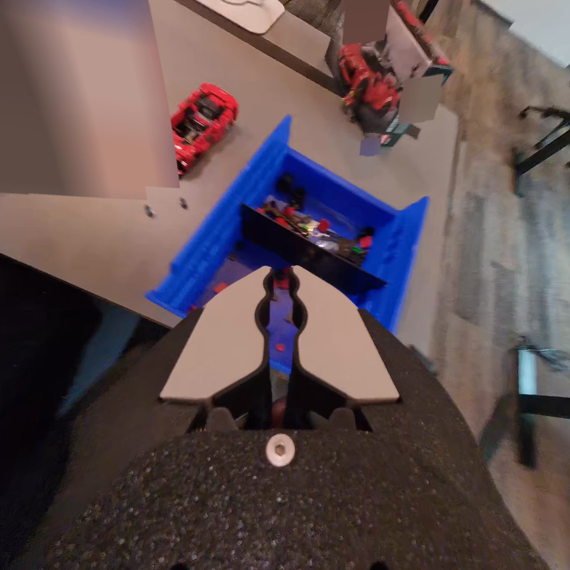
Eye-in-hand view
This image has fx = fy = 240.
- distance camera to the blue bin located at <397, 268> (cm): 28.3
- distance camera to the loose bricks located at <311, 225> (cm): 37.7
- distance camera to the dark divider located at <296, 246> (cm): 30.1
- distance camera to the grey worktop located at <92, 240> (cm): 28.7
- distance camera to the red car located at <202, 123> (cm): 36.9
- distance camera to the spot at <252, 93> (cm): 44.3
